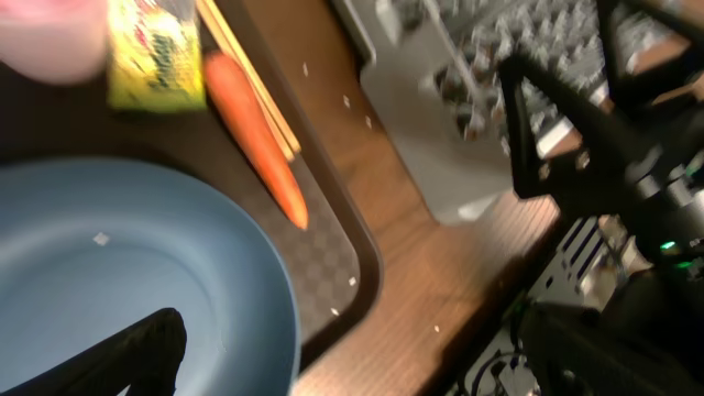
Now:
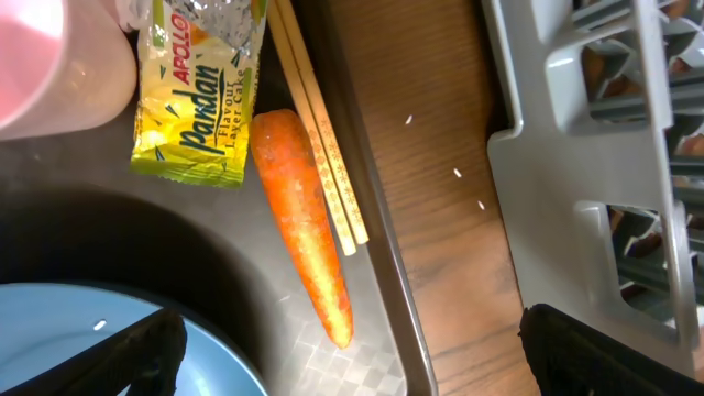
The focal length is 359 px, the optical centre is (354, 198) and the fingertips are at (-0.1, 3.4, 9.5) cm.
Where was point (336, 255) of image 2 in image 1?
[281, 152]
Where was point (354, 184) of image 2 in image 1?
[281, 111]
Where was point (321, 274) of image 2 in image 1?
[275, 163]
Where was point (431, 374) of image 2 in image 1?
[372, 239]
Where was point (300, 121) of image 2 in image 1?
[238, 65]
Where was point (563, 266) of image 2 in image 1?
[428, 134]
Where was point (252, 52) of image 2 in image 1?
[193, 20]
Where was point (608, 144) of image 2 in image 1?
[419, 38]
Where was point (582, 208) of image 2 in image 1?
[423, 85]
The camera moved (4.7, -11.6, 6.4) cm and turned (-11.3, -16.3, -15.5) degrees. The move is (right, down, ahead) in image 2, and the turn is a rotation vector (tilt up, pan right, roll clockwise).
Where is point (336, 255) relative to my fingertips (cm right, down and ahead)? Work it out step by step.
Same point in image 1: (281, 152)
Lens distortion: small
Without the rotation = (281, 152) rotated by (11.3, 16.3, 15.5) degrees = (408, 74)
Shift in y = 74 − 255 = -181 px
Pixels from centre = 74 − 198 = -124 px
Depth = (focal length × move down − pixels from centre × move ahead) ÷ shift = (359 × (-11.6) − (-124) × 6.4) ÷ (-181) = (-4164.4 − (-793.6)) ÷ (-181) = -3370.8 ÷ (-181) = 18.6 cm
Right of the camera = (x − centre x) × depth ÷ focal length = (336 − 354) × 18.6 ÷ 359 = -0.9 cm
Down from the camera = (y − centre y) × depth ÷ focal length = (255 − 198) × 18.6 ÷ 359 = 3.0 cm
Offset = (right, down, depth) − fingertips = (-0.9, 3.0, 18.6) − (-0.1, 3.4, 9.5) = (-0.8, -0.4, 9.1) cm
Between the fingers? no
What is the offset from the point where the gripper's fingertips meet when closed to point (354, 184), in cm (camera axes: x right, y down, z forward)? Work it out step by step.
Same point in image 1: (281, 111)
Lens distortion: small
Without the rotation = (281, 111) rotated by (11.3, 16.3, 15.5) degrees = (419, 29)
Shift in y = 29 − 184 = -155 px
Pixels from centre = 29 − 198 = -169 px
Depth = (focal length × move down − pixels from centre × move ahead) ÷ shift = (359 × (-11.6) − (-169) × 6.4) ÷ (-155) = (-4164.4 − (-1081.6)) ÷ (-155) = -3082.8 ÷ (-155) = 19.9 cm
Right of the camera = (x − centre x) × depth ÷ focal length = (354 − 354) × 19.9 ÷ 359 = 0.0 cm
Down from the camera = (y − centre y) × depth ÷ focal length = (184 − 198) × 19.9 ÷ 359 = -0.8 cm
Offset = (right, down, depth) − fingertips = (0.0, -0.8, 19.9) − (-0.1, 3.4, 9.5) = (0.1, -4.2, 10.4) cm
Between the fingers? no
